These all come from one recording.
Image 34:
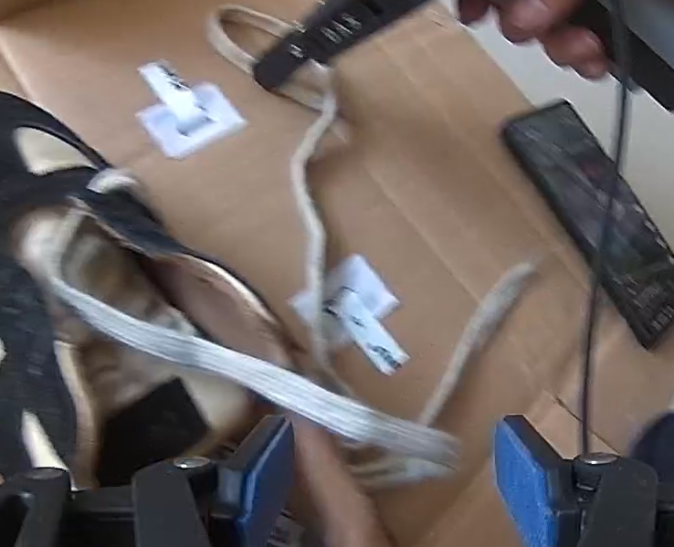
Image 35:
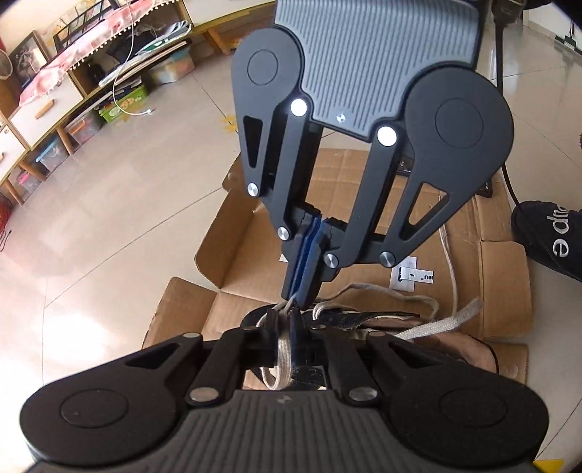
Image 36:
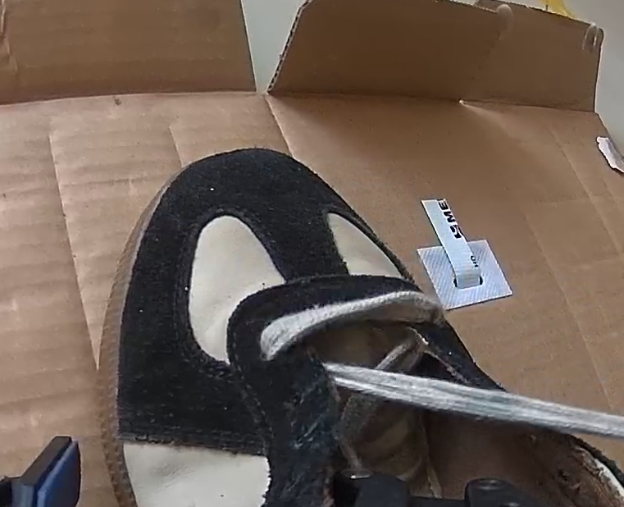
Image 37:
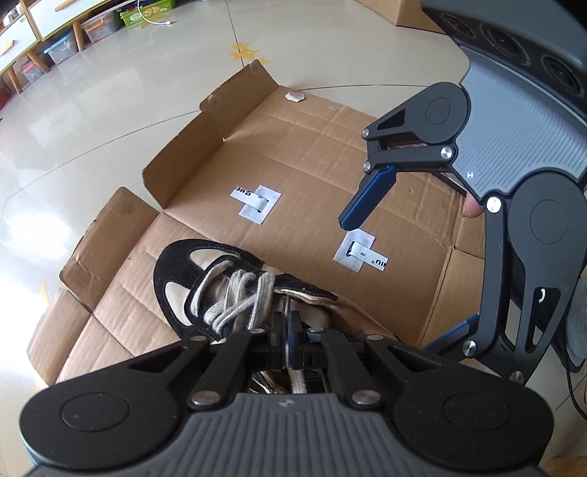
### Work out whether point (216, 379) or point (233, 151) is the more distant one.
Farther: point (233, 151)

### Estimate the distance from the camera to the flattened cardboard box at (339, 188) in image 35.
Somewhere near 380 mm.

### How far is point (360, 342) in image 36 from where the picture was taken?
I'd say 146 mm.

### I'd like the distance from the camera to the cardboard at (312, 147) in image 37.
Somewhere near 333 mm.

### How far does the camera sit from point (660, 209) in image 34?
Depth: 451 mm.

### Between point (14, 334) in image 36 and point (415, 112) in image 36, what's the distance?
Straight line: 227 mm.

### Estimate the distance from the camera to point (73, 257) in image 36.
Estimated at 194 mm.

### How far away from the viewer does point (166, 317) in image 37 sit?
Somewhere near 217 mm.

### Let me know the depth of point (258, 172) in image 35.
Depth: 127 mm.

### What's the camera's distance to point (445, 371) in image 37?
Its depth is about 64 mm.

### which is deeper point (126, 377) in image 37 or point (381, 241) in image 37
Point (381, 241) in image 37 is the more distant one.

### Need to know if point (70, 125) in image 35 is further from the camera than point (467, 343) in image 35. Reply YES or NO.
YES

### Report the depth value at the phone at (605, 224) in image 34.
Maybe 387 mm.

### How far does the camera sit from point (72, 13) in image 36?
The camera is 227 mm from point (72, 13) in image 36.

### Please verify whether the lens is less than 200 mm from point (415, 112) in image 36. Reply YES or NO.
NO

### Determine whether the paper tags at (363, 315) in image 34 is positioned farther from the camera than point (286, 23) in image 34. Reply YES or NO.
NO

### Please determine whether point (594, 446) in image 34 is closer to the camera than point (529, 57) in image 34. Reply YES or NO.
YES

